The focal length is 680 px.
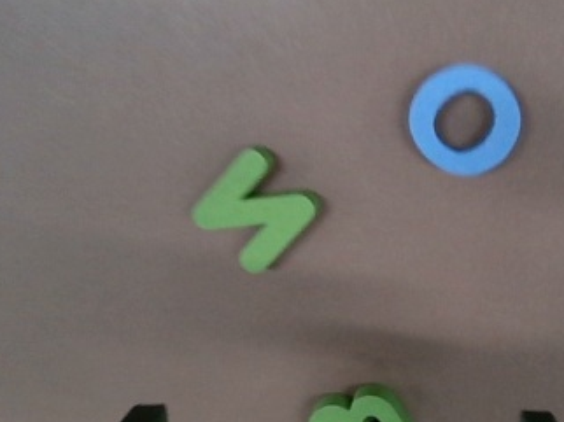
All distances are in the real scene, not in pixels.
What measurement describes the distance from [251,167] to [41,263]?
87 millimetres

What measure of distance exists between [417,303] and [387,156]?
4.9 centimetres

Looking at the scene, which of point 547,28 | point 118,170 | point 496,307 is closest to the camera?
point 547,28

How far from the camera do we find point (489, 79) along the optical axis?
190 mm

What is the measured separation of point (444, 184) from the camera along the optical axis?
20.9cm

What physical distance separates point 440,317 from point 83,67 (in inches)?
5.58

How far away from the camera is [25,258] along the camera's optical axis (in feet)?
0.821

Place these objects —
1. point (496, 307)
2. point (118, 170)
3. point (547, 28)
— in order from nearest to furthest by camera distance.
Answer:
point (547, 28), point (496, 307), point (118, 170)

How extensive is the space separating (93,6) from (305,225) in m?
0.097

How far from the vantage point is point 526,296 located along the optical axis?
0.688 feet

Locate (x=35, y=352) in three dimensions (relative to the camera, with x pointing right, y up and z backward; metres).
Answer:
(-0.086, -0.050, -0.258)

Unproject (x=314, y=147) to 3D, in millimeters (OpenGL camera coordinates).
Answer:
(11, 20, -217)

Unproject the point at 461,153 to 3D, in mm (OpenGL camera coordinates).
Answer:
(54, 17, -198)

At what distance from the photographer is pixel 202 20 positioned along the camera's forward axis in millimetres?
217

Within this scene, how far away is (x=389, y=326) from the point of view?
223 millimetres

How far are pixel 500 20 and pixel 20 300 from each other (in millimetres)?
188

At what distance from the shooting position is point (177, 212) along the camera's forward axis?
0.764 ft

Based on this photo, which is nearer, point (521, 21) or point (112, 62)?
point (521, 21)

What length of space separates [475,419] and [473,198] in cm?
7.6

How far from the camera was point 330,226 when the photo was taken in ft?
0.725

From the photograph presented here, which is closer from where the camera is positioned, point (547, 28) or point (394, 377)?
point (547, 28)

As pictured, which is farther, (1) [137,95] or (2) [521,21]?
(1) [137,95]

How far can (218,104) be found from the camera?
0.221m
